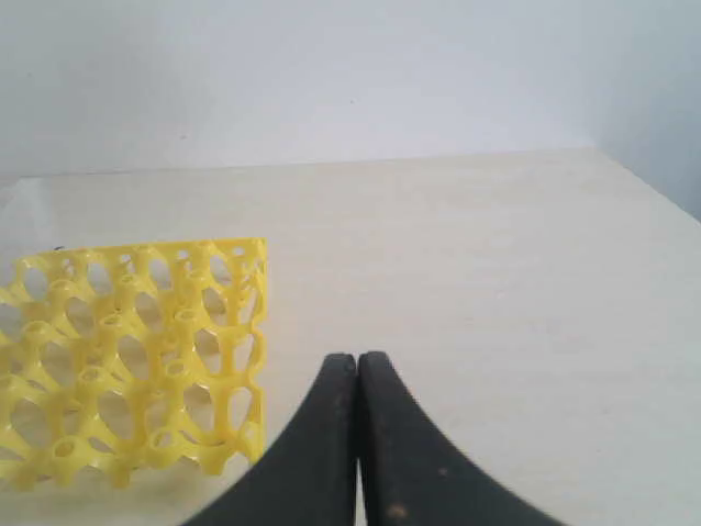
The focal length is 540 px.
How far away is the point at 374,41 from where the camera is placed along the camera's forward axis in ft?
2.04

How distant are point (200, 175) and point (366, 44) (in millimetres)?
254

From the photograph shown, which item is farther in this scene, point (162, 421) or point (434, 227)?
point (434, 227)

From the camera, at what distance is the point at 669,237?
0.55 metres

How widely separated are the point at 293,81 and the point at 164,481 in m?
0.47

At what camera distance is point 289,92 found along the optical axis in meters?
0.65

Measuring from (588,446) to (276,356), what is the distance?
8.34 inches

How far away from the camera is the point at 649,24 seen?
648 mm

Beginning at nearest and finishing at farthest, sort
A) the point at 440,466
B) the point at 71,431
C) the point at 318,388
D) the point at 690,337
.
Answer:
the point at 440,466 → the point at 318,388 → the point at 71,431 → the point at 690,337

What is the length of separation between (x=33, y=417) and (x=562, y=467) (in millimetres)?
316

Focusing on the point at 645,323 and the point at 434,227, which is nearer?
the point at 645,323

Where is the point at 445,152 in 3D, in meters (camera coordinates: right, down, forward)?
(0.127, -0.149, 0.720)

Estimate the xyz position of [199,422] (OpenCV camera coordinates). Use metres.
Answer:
(-0.096, 0.101, 0.350)

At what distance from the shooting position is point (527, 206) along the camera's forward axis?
1.972 ft

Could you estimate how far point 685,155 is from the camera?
30.33 inches

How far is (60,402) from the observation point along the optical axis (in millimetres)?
322

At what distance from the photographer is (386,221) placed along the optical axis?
1.867 feet

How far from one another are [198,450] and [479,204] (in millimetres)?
415

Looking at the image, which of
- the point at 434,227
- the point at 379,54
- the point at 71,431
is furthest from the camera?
the point at 379,54

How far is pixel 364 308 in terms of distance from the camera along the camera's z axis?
1.459 feet

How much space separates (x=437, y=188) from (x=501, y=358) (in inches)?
11.40

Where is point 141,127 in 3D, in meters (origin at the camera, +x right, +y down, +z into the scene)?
(-0.254, -0.164, 0.655)

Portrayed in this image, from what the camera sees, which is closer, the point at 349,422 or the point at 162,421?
the point at 349,422
